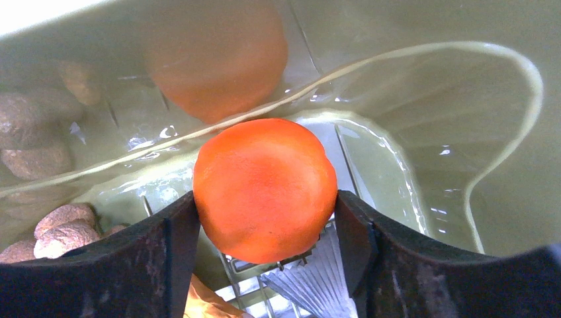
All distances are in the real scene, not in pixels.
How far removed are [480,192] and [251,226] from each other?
110 millimetres

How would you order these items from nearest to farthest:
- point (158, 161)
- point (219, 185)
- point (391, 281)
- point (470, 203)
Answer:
point (391, 281) → point (219, 185) → point (470, 203) → point (158, 161)

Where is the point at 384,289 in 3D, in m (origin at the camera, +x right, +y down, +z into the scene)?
(0.028, 0.035, 0.078)

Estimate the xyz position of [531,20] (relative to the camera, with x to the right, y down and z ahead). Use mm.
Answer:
(61, -34, 69)

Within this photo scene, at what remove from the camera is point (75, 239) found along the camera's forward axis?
5.31 inches

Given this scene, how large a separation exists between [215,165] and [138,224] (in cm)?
3.5

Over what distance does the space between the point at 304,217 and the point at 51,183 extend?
0.11 meters

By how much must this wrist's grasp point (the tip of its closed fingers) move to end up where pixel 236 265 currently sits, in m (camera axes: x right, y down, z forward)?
(-0.023, 0.048, 0.034)

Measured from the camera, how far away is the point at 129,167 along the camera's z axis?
0.540 ft

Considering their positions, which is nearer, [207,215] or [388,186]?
[207,215]

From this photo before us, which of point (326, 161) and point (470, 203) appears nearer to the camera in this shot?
point (326, 161)

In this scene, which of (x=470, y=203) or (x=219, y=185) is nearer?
(x=219, y=185)

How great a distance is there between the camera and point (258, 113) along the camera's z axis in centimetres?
14.3

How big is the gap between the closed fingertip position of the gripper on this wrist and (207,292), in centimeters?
6.6

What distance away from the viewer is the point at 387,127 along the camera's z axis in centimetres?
17.8

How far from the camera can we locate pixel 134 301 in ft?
0.25

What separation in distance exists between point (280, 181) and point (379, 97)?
2.78 inches

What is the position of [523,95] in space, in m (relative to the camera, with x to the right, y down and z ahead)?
(0.076, -0.021, 0.090)

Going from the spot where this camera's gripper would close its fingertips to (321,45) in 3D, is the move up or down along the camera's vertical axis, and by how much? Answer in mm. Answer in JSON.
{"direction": "up", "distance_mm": 54}

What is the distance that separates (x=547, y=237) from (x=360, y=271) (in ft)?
0.26

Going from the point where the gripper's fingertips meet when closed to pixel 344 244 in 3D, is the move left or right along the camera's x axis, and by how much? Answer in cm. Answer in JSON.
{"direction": "right", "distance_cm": 3.4}

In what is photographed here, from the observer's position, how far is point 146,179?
6.84 inches

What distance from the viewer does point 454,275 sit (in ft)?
0.15

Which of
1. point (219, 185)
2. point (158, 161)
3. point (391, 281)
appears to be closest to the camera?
point (391, 281)

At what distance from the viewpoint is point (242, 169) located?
0.375 ft

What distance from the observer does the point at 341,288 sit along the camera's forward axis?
0.536 feet

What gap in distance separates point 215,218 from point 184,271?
0.077 ft
